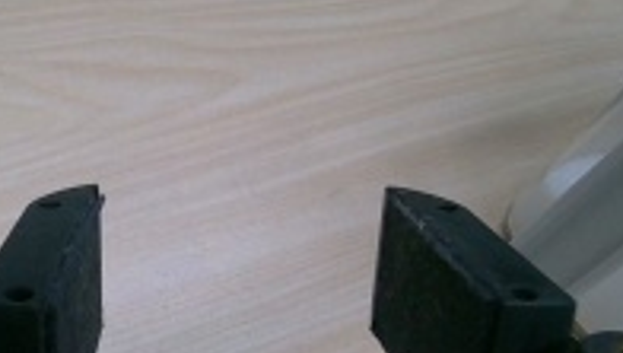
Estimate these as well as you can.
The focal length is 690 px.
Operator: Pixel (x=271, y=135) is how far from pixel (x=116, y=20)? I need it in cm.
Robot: 7.3
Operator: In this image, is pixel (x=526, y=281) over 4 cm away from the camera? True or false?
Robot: true
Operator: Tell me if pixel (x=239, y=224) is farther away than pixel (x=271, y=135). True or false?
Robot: false
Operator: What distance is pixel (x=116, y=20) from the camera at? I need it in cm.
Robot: 25.2
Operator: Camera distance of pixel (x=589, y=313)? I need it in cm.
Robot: 22.7
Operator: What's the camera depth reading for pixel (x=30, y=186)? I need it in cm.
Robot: 19.0
